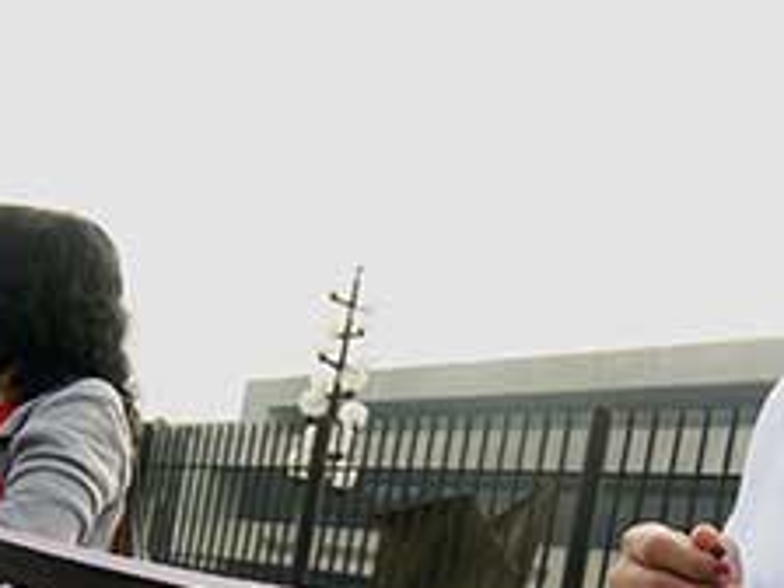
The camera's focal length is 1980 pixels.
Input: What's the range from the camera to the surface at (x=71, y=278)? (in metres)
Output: 2.831m
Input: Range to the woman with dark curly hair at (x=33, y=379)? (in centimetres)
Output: 281.5cm
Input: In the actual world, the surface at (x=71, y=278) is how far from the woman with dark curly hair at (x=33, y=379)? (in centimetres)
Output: 15.6cm
